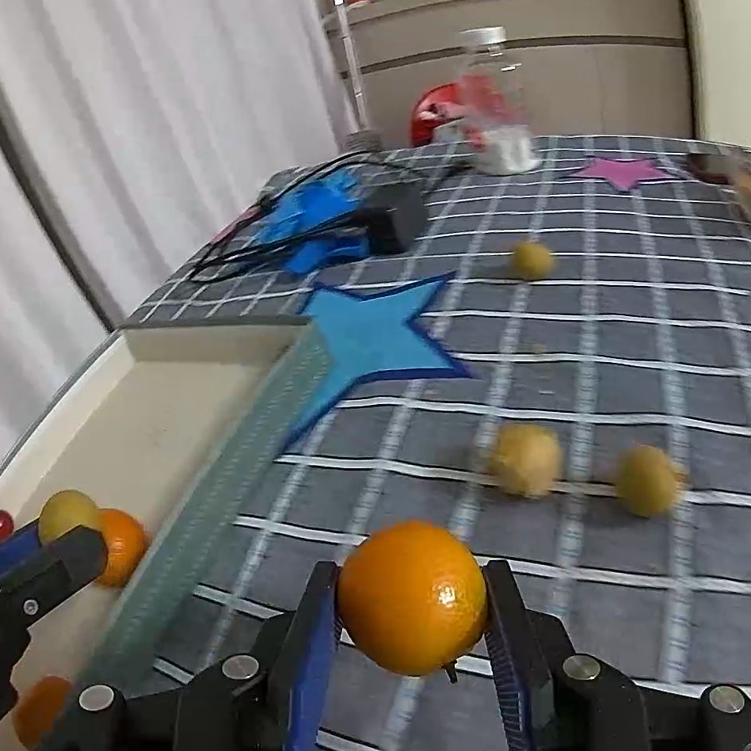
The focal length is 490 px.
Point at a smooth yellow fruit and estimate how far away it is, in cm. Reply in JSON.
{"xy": [66, 509], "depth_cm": 14.0}
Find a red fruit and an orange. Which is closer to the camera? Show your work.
Red fruit: at (0, 524), depth ≈ 24.4 cm
Orange: at (409, 588), depth ≈ 10.1 cm
Comparison: 10.1 < 24.4
Answer: orange
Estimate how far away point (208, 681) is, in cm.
7.3
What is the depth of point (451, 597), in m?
0.10
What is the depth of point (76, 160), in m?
0.56
